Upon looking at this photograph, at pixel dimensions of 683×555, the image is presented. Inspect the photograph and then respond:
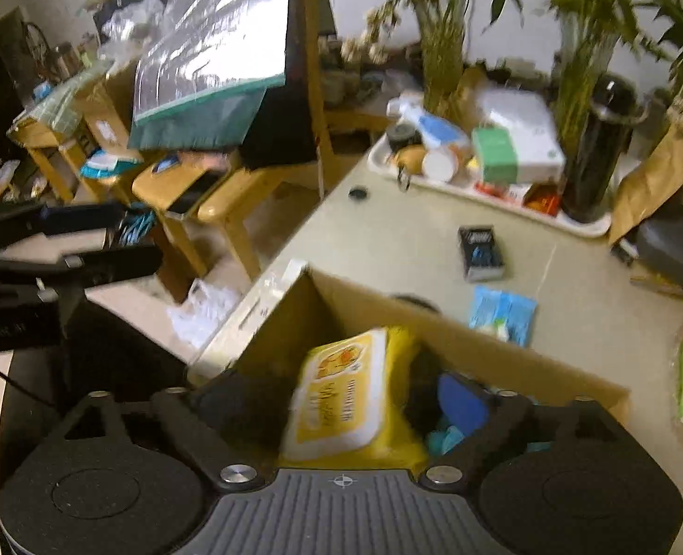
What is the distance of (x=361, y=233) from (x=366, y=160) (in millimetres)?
187

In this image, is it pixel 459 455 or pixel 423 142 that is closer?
pixel 459 455

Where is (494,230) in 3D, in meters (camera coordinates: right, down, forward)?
(0.227, -0.071, 0.485)

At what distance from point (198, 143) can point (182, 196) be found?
0.12 meters

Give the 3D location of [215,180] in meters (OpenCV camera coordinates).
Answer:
(-0.273, -0.211, 0.708)

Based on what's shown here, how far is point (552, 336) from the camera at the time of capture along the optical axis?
372mm

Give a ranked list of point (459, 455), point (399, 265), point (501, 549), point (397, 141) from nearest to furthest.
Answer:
1. point (501, 549)
2. point (459, 455)
3. point (399, 265)
4. point (397, 141)

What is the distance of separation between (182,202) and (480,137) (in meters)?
0.59

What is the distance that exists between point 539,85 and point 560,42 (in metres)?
0.19

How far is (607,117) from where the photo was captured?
0.32 metres

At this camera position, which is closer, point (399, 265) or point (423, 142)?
point (399, 265)

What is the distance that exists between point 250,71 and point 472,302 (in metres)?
0.60

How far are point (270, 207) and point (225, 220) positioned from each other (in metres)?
0.67

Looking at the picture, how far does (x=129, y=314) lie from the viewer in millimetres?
1102

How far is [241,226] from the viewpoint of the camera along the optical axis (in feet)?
2.43

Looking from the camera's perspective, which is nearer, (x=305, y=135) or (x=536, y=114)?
(x=536, y=114)

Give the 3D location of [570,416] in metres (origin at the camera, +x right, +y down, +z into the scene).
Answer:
(0.060, 0.036, 0.072)

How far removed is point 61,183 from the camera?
1738mm

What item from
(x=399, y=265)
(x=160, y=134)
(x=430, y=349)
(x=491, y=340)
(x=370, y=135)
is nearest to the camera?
(x=491, y=340)

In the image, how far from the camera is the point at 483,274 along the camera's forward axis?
1.411 ft

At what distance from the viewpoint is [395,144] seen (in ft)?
1.93

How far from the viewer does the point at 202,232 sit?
122.0 cm

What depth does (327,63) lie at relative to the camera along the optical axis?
1.04m
